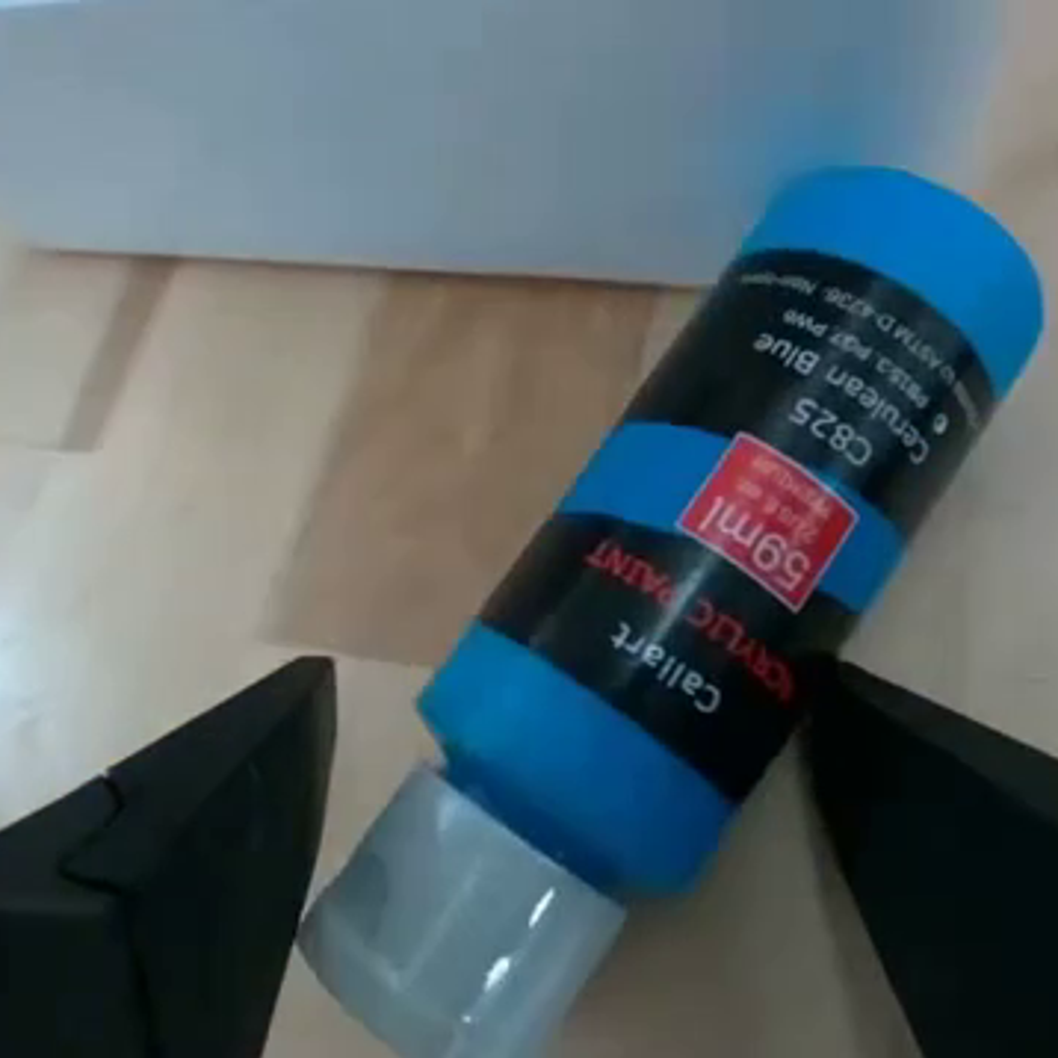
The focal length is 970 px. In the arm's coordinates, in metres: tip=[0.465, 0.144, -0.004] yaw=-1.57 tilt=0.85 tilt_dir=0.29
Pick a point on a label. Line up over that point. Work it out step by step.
Label: at (772, 734)
Going straight down, the gripper lands at: (577, 697)
Error right in the image ≈ 0.021 m
Error up in the image ≈ -0.009 m
Image right, in the arm's axes = (cos(yaw), sin(yaw)) = (cos(-1.57), sin(-1.57)) = (0.001, -1.000)
Image up, in the arm's axes = (-sin(yaw), cos(yaw)) = (1.000, 0.001)
Move = error right · image right + error up · image up = 0.021 · (0.001, -1.000) + (-0.009) · (1.000, 0.001) = (-0.009, -0.021) m
Target = tip + move = (0.465, 0.144) + (-0.009, -0.021) = (0.456, 0.123) m
Distance to move = √((-0.009)² + (-0.021)²) = 0.023 m
Lined up before moving (within 0.02 m)? 0.023 ≥ 0.02, so no
